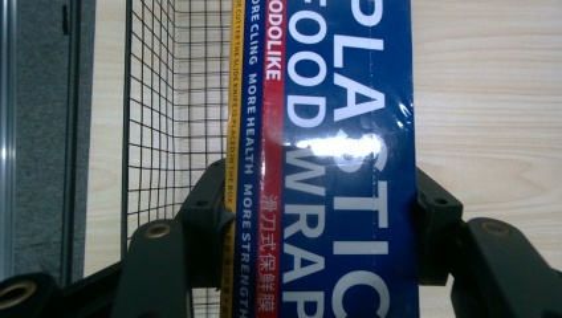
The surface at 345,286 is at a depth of 7.3 cm.
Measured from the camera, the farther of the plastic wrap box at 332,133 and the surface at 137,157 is the surface at 137,157.
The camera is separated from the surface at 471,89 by 24.0 cm.
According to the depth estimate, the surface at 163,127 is 23.1 cm from the camera.
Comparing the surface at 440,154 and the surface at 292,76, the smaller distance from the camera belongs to the surface at 292,76.
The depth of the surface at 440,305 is 22.7 cm.
